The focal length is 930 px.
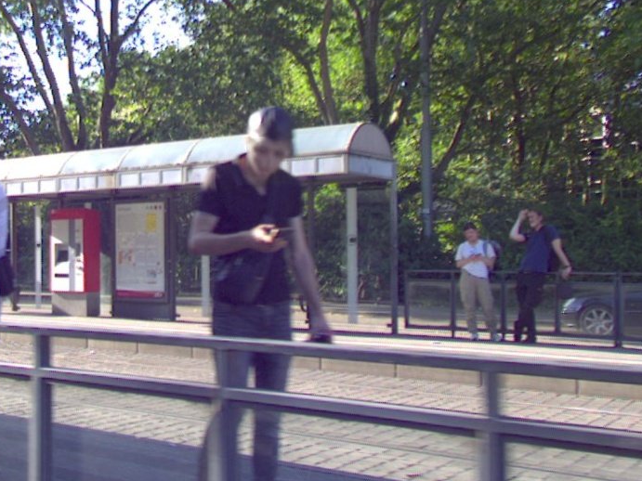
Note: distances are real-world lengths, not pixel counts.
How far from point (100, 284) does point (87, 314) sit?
0.67 m

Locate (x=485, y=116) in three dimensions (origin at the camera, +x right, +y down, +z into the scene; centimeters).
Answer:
(548, -422, 3498)

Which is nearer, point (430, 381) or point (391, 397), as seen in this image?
point (391, 397)

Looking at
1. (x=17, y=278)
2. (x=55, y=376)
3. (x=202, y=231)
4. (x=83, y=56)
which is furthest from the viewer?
(x=83, y=56)

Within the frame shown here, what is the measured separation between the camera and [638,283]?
43.3ft

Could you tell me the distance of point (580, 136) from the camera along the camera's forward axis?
4948cm

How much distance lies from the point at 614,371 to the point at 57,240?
10272 mm

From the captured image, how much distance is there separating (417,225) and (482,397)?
18.2m

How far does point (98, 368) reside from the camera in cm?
1173

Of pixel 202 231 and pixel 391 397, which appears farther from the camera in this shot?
pixel 391 397

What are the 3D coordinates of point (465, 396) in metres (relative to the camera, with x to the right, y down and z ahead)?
(1.45, 1.62, 10.62)

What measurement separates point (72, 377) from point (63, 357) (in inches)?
81.6

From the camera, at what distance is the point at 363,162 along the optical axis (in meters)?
13.8

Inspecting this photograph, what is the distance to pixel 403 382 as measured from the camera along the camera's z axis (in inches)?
452

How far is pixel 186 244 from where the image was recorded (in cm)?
369

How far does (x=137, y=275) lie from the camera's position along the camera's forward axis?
31191mm

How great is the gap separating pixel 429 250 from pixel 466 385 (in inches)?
673

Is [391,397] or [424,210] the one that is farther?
[424,210]

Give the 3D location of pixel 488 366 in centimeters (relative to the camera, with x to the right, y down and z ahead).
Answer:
(179, 138, 1129)

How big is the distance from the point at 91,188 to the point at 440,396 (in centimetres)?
755

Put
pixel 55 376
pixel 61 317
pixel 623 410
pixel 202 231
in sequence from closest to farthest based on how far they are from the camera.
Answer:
pixel 202 231
pixel 623 410
pixel 55 376
pixel 61 317

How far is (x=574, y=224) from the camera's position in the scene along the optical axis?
2781cm

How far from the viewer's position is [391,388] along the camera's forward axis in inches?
430
